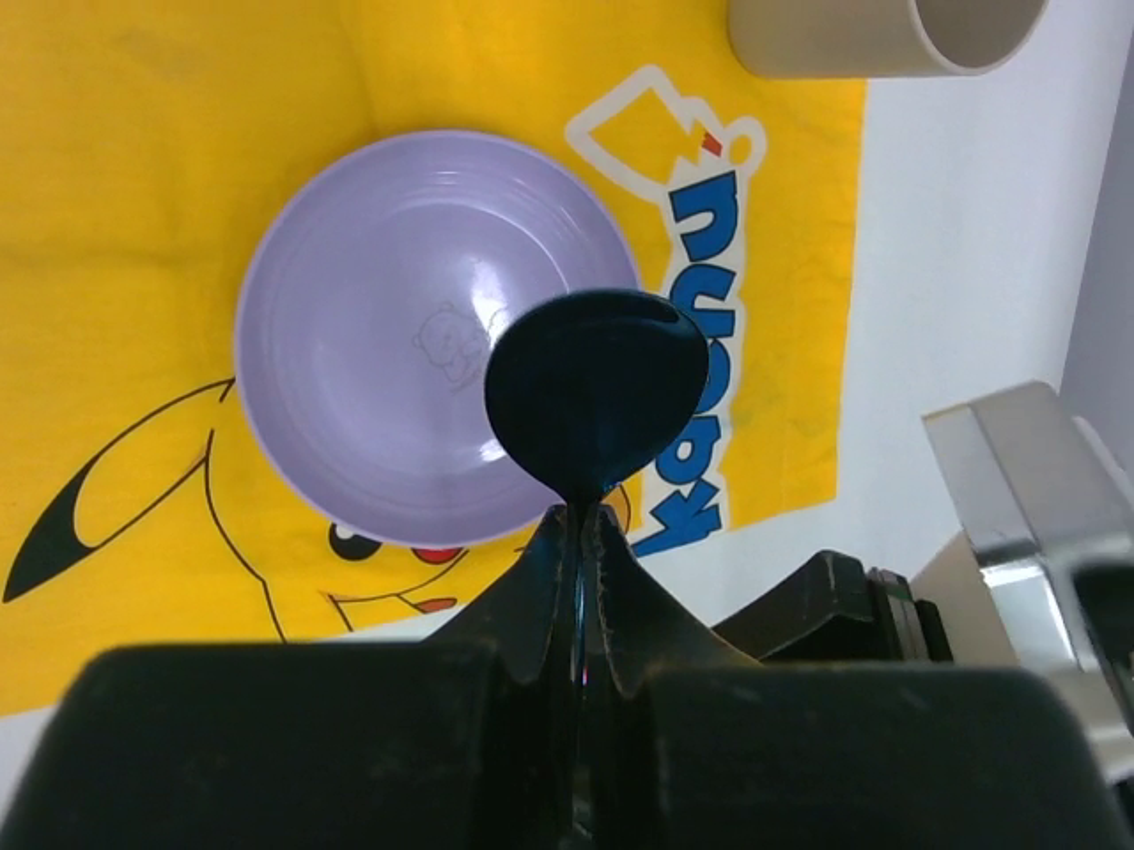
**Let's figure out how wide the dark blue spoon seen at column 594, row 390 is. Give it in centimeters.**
About 4.2cm.

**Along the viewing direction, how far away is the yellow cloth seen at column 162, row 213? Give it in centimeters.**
About 28.2cm.

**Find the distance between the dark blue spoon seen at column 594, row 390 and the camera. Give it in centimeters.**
About 12.9cm.

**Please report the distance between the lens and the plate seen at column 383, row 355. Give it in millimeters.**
About 334mm.

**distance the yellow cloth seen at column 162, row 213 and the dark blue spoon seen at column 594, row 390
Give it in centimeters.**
About 24.6cm.

